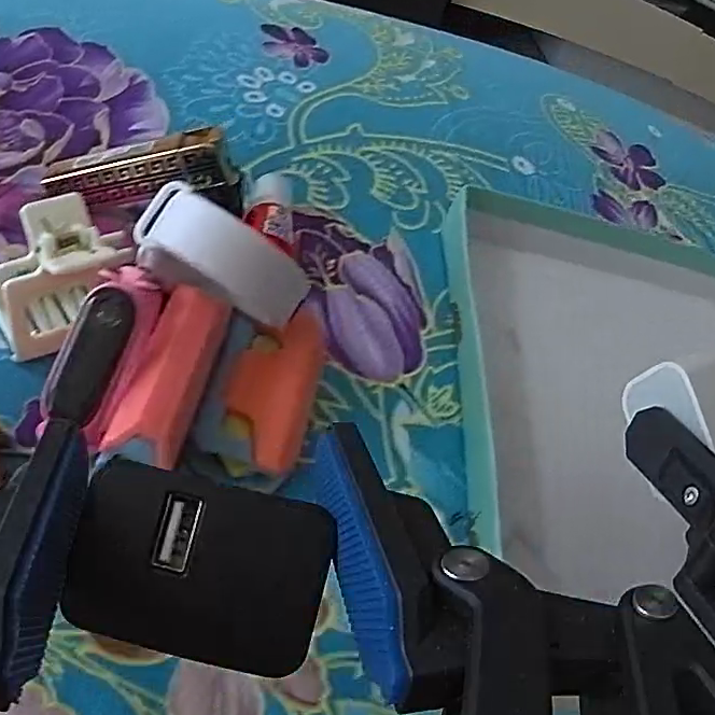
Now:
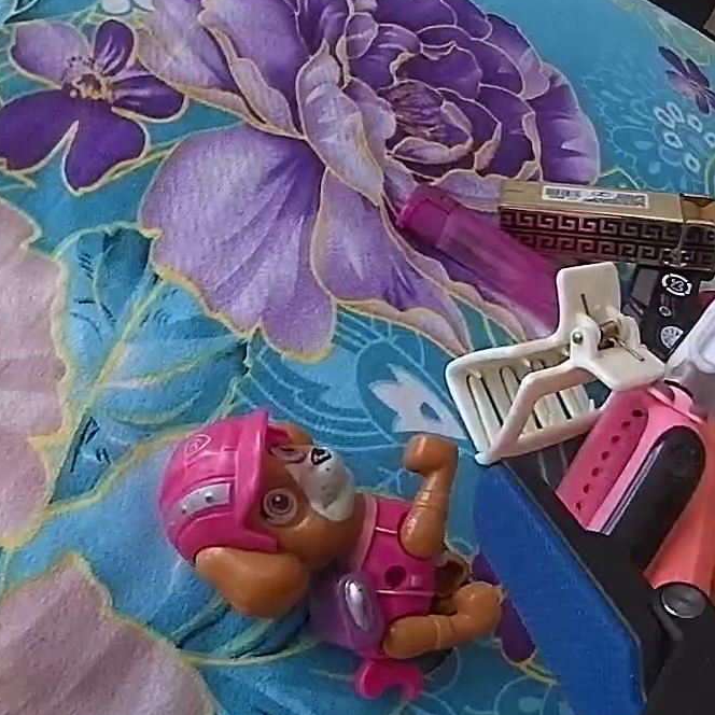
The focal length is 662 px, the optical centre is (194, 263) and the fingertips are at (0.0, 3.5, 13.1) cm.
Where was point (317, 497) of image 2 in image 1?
out of view
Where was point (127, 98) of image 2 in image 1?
out of view
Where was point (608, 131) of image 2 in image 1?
[182, 106]
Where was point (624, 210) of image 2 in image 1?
[136, 156]
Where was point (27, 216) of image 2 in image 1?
out of view
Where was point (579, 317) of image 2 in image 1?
[41, 234]
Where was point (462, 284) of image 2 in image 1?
[16, 245]
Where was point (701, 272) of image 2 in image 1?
[212, 188]
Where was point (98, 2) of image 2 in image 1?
out of view
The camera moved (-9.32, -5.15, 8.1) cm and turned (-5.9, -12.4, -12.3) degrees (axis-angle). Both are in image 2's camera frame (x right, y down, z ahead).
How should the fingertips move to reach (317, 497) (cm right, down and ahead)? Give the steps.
In image 1: out of view, so can't triangulate
Estimated depth ≈ 12.4 cm
Right of the camera ≈ 2.4 cm
Down from the camera ≈ 4.7 cm
From the fingertips = (right, down, depth) - fingertips = (2.4, 4.7, 12.4) - (0.0, 3.5, 13.1) = (2.4, 1.2, -0.7) cm
Is that point where the fingertips would close? maybe
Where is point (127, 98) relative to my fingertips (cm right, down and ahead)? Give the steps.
In image 1: out of view, so can't triangulate
Estimated depth ≈ 21.6 cm
Right of the camera = (x - centre x) × depth / focal length = (127 - 194) × 21.6 / 662 = -2.2 cm
Down from the camera = (y - centre y) × depth / focal length = (98 - 263) × 21.6 / 662 = -5.4 cm
From the fingertips = (right, down, depth) - fingertips = (-2.2, -5.4, 21.6) - (0.0, 3.5, 13.1) = (-2.2, -8.9, 8.5) cm
Is that point where the fingertips would close? no
